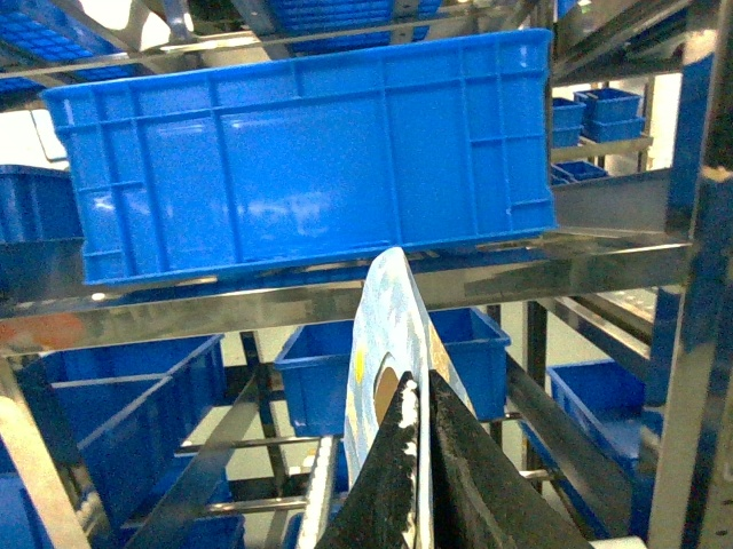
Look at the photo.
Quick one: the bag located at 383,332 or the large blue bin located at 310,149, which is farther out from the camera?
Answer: the large blue bin
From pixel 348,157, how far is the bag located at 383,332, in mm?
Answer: 261 millimeters
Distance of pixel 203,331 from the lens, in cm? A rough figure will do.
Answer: 40 centimeters
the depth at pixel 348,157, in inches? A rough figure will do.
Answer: 15 inches
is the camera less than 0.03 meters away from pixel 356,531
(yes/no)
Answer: no
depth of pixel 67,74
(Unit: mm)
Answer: 872 millimeters
